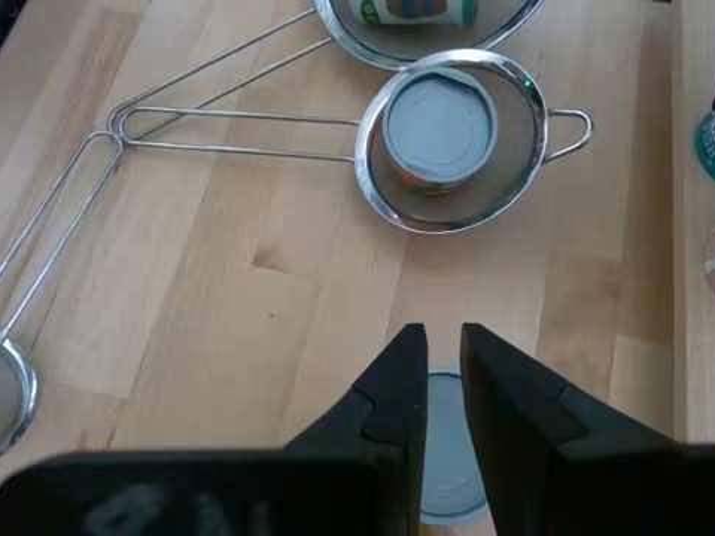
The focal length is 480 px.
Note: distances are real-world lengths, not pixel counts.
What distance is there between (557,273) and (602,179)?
0.077m

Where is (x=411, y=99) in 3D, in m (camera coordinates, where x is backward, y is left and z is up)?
(-0.270, -0.031, 0.096)

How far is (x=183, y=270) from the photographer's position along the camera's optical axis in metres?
0.312

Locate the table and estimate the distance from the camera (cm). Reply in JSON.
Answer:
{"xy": [224, 298], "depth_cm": 30.5}

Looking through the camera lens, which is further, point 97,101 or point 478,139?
point 97,101

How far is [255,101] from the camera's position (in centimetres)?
34.6

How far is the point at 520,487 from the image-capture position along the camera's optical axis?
6.9 centimetres

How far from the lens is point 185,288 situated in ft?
1.011

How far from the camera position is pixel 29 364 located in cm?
29.4

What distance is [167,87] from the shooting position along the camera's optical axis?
1.159 ft

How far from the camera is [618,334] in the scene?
0.929ft

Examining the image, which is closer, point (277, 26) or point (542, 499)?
point (542, 499)

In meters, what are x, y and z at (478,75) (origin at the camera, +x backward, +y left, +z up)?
(-0.280, -0.073, 0.115)

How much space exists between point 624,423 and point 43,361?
1.072 ft

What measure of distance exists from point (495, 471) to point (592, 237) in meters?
0.263

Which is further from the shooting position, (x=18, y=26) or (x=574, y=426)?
(x=18, y=26)

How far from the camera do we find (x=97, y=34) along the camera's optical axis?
371 mm

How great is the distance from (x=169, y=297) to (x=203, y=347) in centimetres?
3.9

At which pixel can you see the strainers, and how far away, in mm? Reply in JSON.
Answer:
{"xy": [517, 137], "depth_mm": 268}
